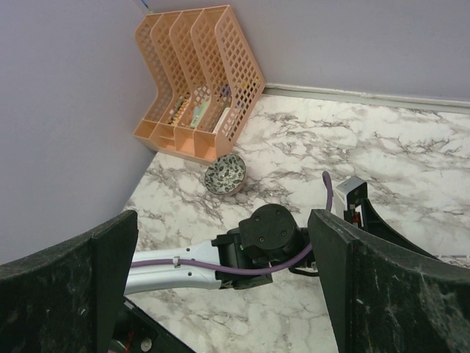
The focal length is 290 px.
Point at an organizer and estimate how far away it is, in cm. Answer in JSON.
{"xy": [198, 55], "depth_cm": 76.1}
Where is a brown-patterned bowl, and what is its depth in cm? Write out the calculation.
Pixel: (225, 176)
Edge pixels: (205, 175), (246, 175)
Size in the image = 246 - 205 = 41 px
Real size ≈ 11.1 cm
Distance from the camera = focal length * real size / size in the image = 290 * 11.1 / 41 = 78.5 cm
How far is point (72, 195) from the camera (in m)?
0.83
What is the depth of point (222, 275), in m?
0.38
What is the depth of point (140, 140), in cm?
94.6
